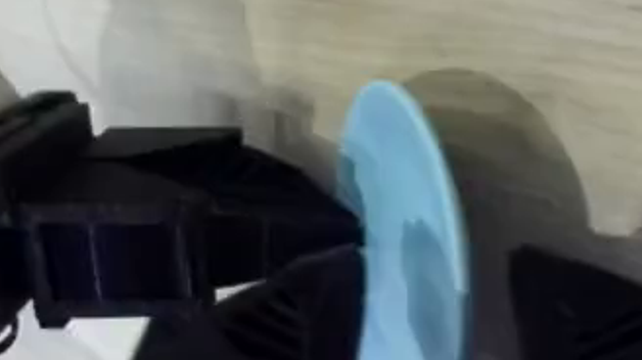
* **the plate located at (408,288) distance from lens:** 8.5 in
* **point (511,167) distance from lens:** 8.6 in
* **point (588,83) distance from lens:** 7.7 in
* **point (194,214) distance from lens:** 8.7 in
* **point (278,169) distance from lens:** 10.9 in
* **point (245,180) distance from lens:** 10.5 in
